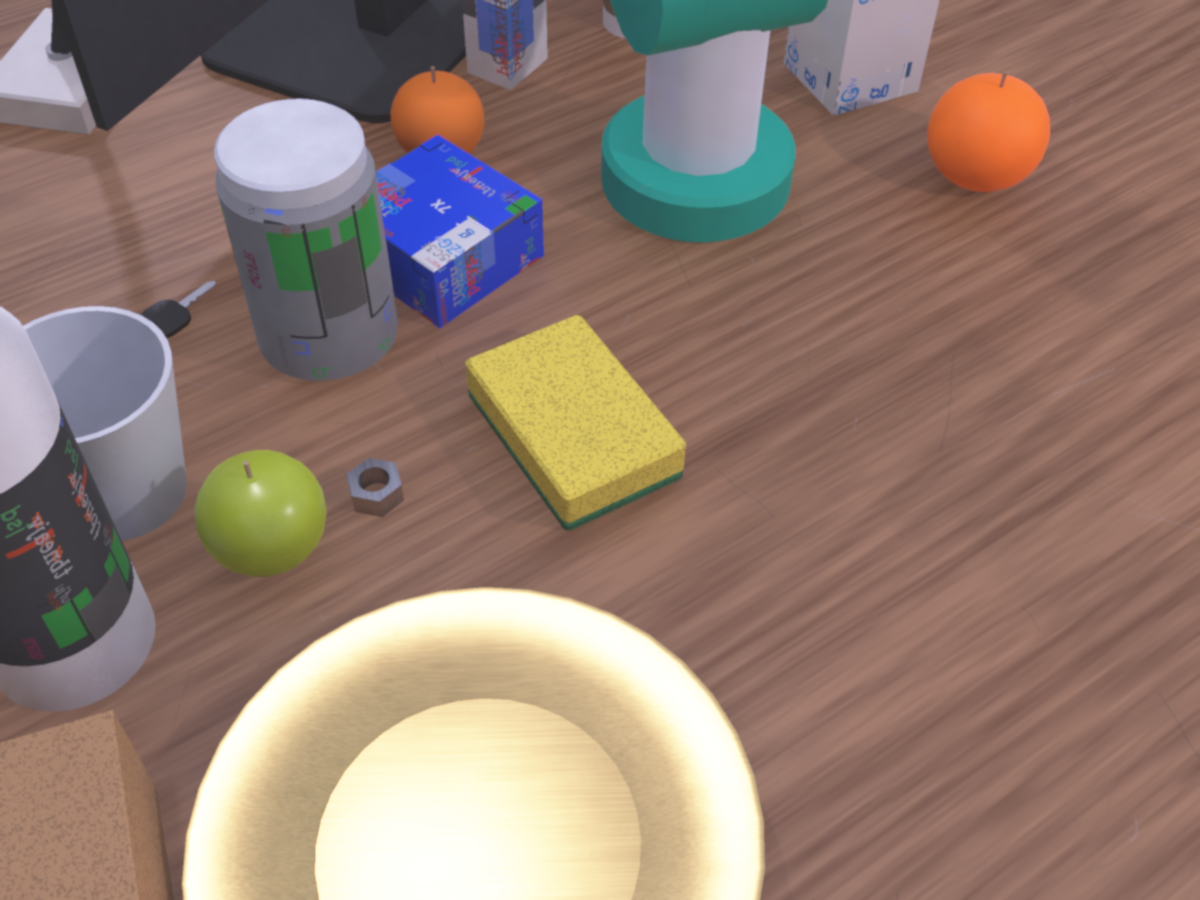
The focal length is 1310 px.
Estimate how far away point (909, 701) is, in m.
0.61
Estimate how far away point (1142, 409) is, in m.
0.72
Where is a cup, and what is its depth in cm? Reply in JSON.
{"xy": [104, 391], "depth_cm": 66.8}
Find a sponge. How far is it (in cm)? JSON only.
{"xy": [575, 421], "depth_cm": 67.6}
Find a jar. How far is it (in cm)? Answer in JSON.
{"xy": [307, 237], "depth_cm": 64.6}
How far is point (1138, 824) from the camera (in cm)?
56.9
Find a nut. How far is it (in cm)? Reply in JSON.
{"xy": [375, 476], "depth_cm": 68.0}
